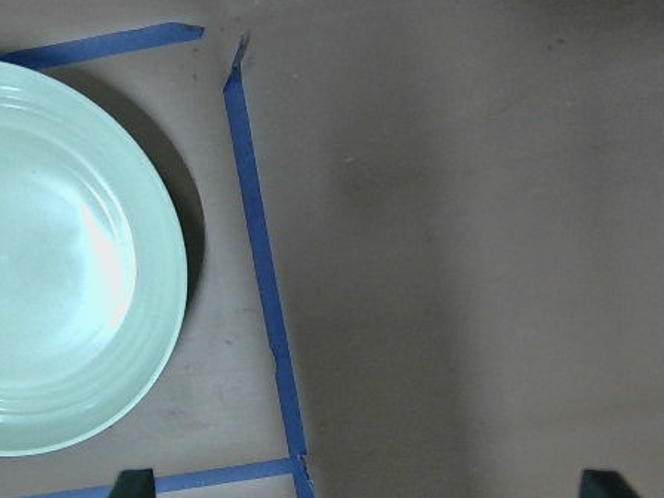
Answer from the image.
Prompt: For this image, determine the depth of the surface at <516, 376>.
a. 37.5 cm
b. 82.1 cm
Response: a. 37.5 cm

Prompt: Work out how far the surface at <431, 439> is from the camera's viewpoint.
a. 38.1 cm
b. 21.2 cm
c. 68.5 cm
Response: a. 38.1 cm

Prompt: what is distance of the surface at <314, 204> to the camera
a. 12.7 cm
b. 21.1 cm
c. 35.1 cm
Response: c. 35.1 cm

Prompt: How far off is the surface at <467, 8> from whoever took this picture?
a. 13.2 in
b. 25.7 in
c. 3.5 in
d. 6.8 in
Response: a. 13.2 in

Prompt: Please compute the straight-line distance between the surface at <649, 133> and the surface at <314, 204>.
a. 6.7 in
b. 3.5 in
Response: a. 6.7 in

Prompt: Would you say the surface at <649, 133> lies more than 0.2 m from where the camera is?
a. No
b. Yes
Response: b. Yes

